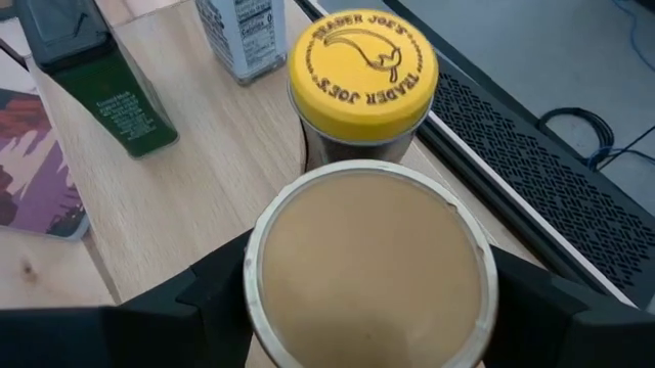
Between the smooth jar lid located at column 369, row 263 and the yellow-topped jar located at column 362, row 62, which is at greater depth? the yellow-topped jar
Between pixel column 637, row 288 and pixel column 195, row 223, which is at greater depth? pixel column 637, row 288
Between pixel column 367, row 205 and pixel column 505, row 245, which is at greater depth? pixel column 505, row 245
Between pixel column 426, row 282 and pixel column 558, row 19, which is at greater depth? pixel column 558, row 19
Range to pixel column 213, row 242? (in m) 0.187 metres
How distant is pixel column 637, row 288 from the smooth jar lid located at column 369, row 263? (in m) 0.677 metres
